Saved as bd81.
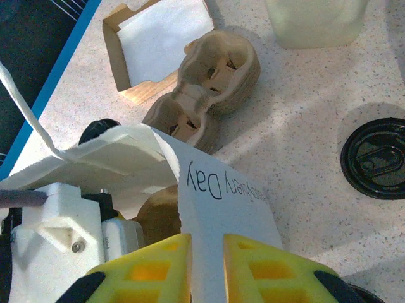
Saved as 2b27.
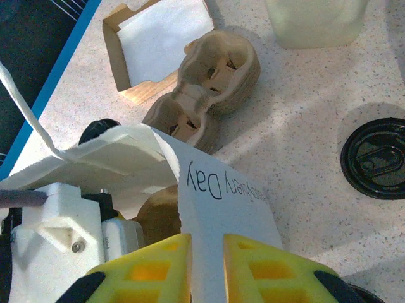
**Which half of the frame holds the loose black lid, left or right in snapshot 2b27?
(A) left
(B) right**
B

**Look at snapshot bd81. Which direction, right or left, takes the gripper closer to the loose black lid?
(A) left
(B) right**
B

